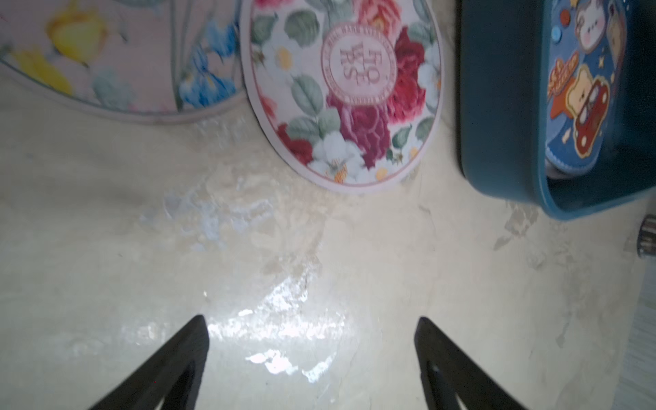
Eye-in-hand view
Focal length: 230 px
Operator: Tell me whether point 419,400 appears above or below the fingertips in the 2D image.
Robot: Below
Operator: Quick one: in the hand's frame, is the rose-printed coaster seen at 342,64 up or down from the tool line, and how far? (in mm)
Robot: 95mm up
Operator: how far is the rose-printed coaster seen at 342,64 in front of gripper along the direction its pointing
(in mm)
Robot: 127mm
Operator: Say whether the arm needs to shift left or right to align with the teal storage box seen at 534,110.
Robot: Right
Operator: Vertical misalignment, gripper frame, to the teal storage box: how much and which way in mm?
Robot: 70mm up
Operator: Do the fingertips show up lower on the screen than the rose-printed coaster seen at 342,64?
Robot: Yes
